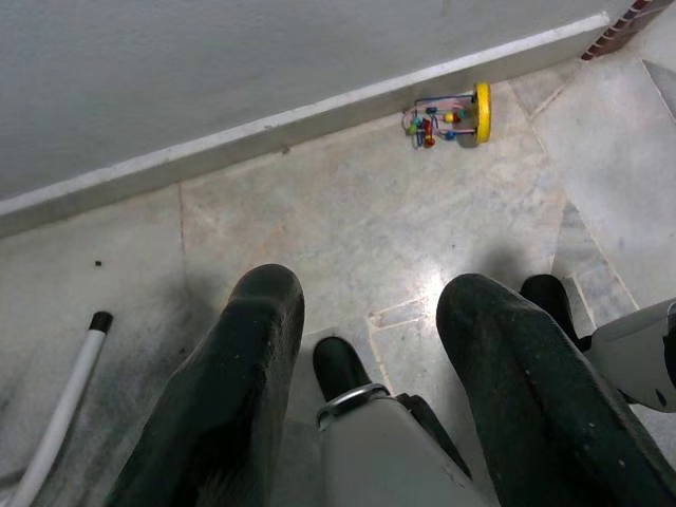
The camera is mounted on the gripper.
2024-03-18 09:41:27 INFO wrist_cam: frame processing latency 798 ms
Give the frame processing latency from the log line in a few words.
798 ms
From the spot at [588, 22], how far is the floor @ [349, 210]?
42.5 centimeters
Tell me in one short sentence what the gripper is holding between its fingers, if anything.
The gripper isn't holding anything.
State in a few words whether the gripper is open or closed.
Open
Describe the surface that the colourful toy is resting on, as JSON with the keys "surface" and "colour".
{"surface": "stone-tiled floor", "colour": "pale grey and beige"}
